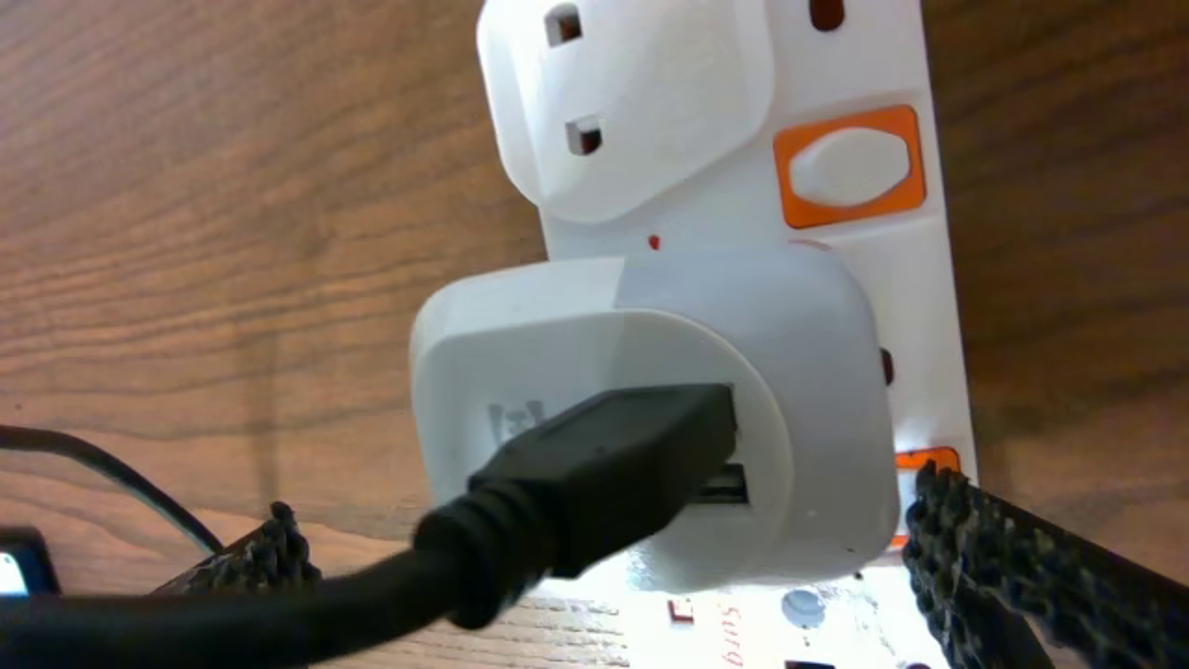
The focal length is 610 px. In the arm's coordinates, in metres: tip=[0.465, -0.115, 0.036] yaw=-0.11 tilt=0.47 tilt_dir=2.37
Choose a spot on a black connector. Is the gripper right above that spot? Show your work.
Black connector: pixel (584, 485)
Spot straight below the gripper: (667, 456)
Offset right in the picture: about 0.017 m (measured in the arm's xy plane; from this camera angle, the point appears left of the landing spot)
Offset up in the picture: about 0.031 m (measured in the arm's xy plane; from this camera angle, the point appears below the landing spot)
Picture right, in the arm's axes = (cos(yaw), sin(yaw)) = (cos(-0.11), sin(-0.11)) = (0.994, -0.110)
Picture up, in the arm's axes = (-sin(yaw), cos(yaw)) = (0.110, 0.994)
Move = offset right * picture right + offset up * picture up = 0.017 * (0.994, -0.110) + 0.031 * (0.110, 0.994) = (0.020, 0.029) m
Goal = tip + move = (0.465, -0.115) + (0.020, 0.029) = (0.485, -0.086) m
Distance to move = sqrt(0.020^2 + 0.029^2) = 0.035 m
Lined up (within 0.02 m)? 0.035 >= 0.02, so no
